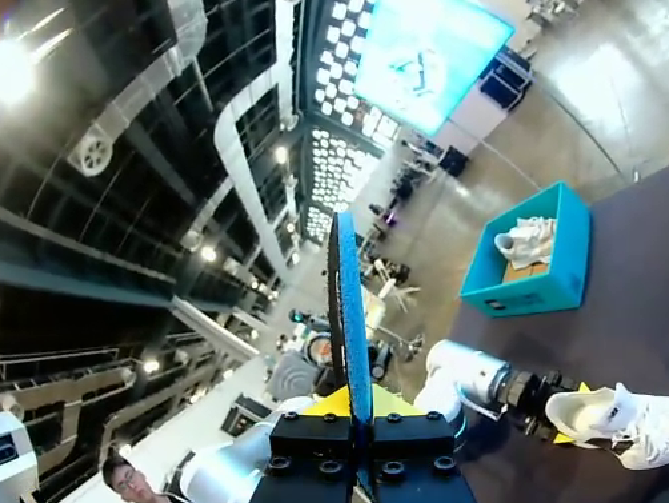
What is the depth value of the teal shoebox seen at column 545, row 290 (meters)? About 0.487 meters
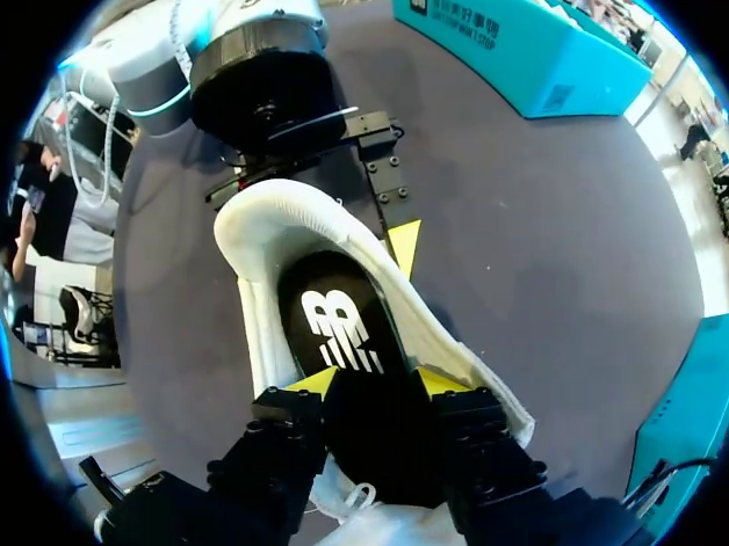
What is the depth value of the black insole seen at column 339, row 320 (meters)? About 0.106 meters
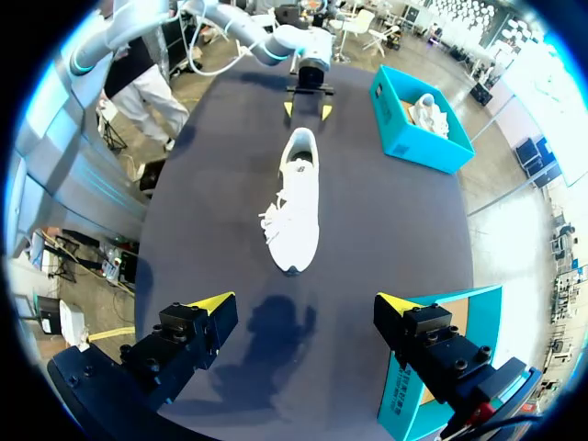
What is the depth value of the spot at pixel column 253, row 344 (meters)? About 0.338 meters
